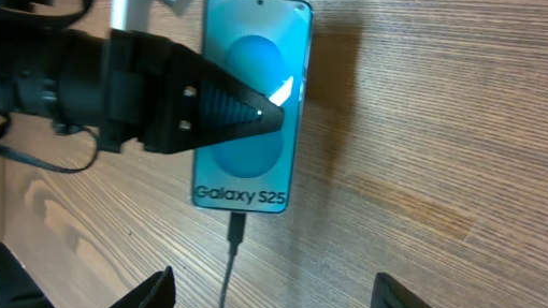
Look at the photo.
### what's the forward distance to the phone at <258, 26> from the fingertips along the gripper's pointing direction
About 151 millimeters

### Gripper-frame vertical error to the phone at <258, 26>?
Up 58 millimeters

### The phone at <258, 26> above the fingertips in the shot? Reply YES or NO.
YES

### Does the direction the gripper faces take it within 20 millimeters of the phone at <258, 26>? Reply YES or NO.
NO

